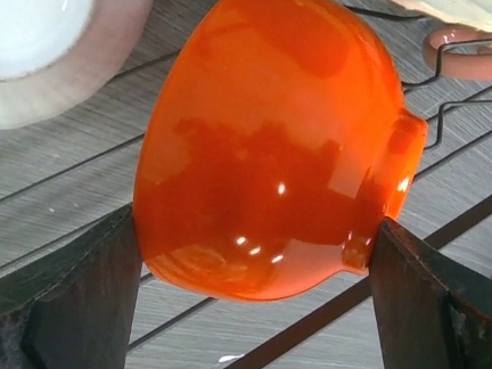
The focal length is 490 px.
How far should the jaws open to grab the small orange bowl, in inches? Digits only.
2.8
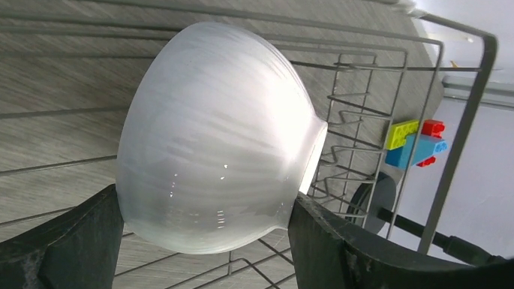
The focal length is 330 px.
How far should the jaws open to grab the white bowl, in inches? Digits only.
3.0
